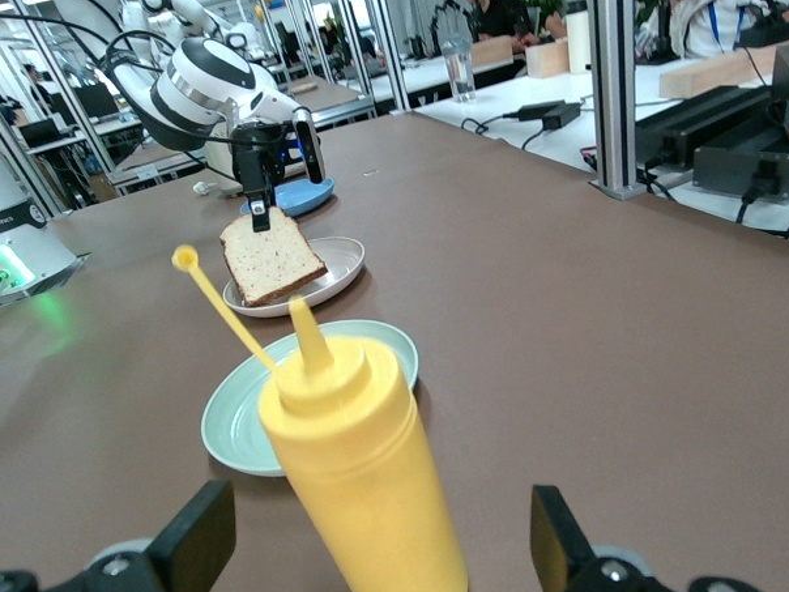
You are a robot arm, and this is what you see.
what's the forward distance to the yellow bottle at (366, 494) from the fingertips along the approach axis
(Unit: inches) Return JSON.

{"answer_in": 1.5}

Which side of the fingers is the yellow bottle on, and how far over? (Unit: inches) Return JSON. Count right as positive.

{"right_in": -0.4}

